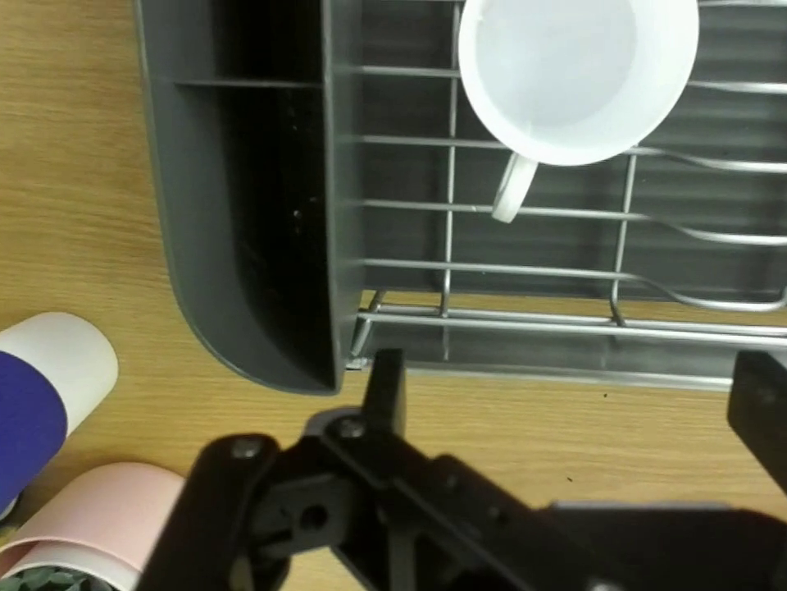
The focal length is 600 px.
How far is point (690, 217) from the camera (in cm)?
30.4
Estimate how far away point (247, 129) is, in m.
0.243
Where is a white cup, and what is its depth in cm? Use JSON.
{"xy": [593, 95], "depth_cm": 24.2}
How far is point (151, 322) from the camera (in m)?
0.387
